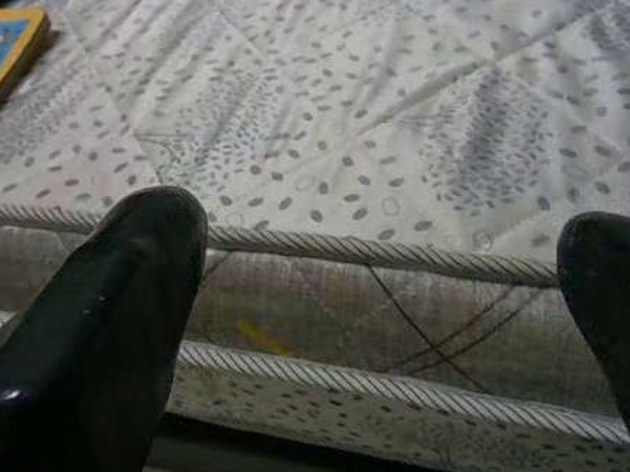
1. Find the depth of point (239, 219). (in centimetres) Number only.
29.8
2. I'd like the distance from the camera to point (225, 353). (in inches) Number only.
12.4
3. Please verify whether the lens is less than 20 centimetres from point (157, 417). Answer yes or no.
yes
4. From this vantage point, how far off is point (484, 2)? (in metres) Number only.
0.369
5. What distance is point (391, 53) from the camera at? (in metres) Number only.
0.354
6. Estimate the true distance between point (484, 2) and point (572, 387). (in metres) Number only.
0.251
